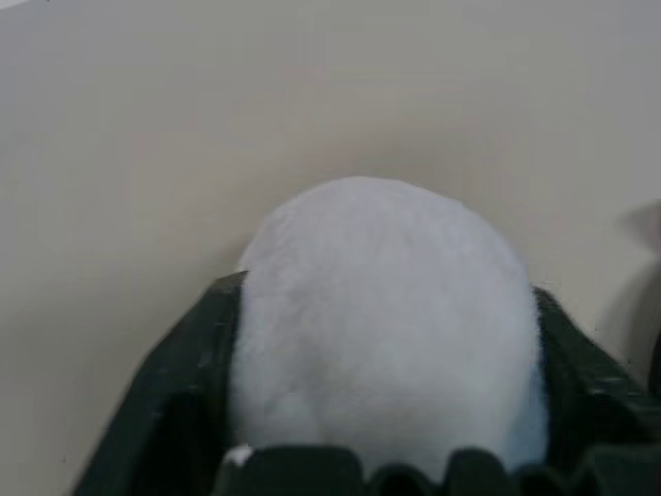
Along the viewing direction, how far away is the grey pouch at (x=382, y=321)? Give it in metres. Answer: 0.07 metres
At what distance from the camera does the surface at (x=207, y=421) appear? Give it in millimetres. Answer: 64 millimetres
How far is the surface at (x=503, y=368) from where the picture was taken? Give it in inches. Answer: 3 inches
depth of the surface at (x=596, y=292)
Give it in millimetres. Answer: 121 millimetres
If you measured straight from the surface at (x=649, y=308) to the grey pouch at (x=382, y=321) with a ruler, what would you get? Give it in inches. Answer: 4 inches
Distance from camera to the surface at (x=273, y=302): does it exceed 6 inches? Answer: nope
